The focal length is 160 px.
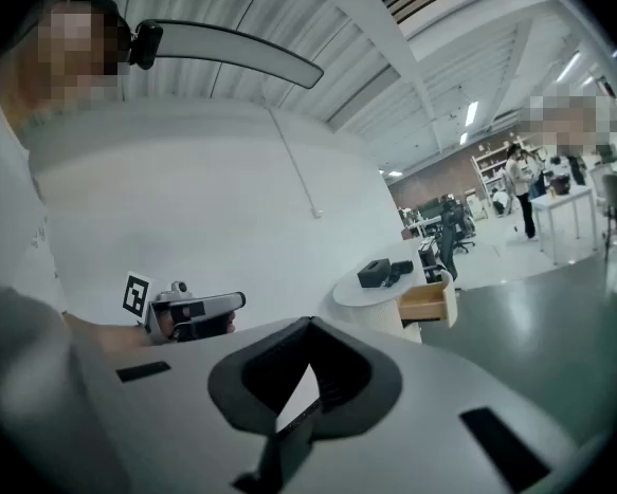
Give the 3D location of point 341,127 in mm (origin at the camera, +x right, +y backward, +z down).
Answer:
(422, -1742, -1543)

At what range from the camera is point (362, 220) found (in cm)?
167.8

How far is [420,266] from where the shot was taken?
4.312 ft

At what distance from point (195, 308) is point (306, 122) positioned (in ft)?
6.681

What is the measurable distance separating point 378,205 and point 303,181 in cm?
127.5

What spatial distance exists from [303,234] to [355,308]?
60.2 centimetres

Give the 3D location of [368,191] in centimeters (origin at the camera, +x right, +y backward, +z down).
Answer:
(79.9, -197.0, -72.7)

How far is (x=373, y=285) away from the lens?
841 millimetres

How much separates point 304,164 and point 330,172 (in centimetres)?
33.9

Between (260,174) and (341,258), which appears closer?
(260,174)

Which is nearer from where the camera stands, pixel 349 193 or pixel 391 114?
pixel 349 193

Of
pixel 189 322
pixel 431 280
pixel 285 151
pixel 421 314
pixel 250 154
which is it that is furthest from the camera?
pixel 431 280

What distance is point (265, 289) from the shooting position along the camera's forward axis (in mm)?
879

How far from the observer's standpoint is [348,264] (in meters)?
1.363

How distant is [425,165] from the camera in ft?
15.689

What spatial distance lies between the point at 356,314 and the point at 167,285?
3.223 feet

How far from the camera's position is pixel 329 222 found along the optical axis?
1340 millimetres

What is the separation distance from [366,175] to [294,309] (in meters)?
2.029

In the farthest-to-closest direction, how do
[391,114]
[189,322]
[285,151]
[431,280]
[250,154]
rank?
[391,114]
[431,280]
[285,151]
[250,154]
[189,322]

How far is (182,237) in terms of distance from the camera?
0.673m

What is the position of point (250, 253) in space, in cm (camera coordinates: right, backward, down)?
(-32.8, -87.3, 3.7)

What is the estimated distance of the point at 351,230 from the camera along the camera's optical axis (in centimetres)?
151.1

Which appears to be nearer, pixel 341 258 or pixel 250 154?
pixel 250 154
